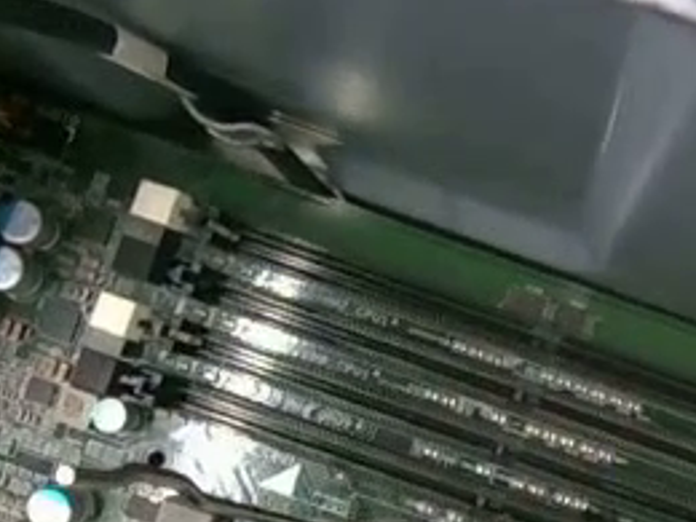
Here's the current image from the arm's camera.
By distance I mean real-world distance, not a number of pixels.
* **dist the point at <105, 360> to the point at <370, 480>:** 5.1 centimeters
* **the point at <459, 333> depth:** 19.7 centimeters
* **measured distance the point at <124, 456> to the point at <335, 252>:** 5.5 centimeters
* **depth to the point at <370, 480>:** 19.7 centimeters
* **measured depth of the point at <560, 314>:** 19.5 centimeters
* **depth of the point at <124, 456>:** 20.6 centimeters
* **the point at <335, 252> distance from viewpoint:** 20.4 centimeters
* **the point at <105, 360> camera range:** 19.0 centimeters
